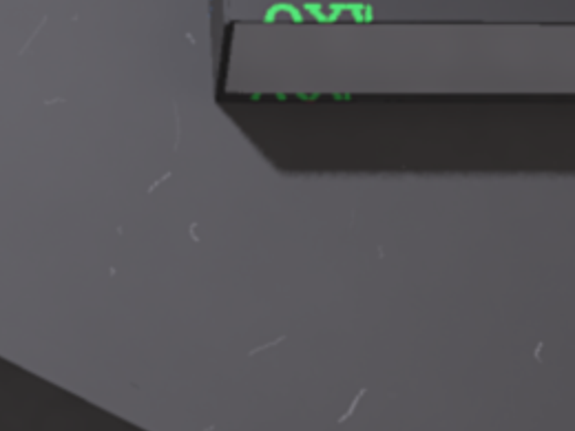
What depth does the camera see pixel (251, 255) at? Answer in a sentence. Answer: The distance from the camera to pixel (251, 255) comes out to 300mm.
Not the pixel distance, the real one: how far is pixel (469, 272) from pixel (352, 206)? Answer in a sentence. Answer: From pixel (469, 272) to pixel (352, 206) it is 28mm.
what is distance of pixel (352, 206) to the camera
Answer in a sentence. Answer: The image puts pixel (352, 206) at a depth of 309mm.
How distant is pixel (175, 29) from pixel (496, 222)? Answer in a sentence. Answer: Measured in 3D, the distance from pixel (496, 222) to pixel (175, 29) is 84mm.
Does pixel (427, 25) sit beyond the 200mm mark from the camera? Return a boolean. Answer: True
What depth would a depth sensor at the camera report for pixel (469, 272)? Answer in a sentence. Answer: The distance from the camera to pixel (469, 272) comes out to 304mm.
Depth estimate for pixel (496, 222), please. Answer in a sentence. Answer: The distance between the lens and pixel (496, 222) is 312mm.
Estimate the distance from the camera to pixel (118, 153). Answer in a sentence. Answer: Seen from the camera, pixel (118, 153) lies at a depth of 309mm.
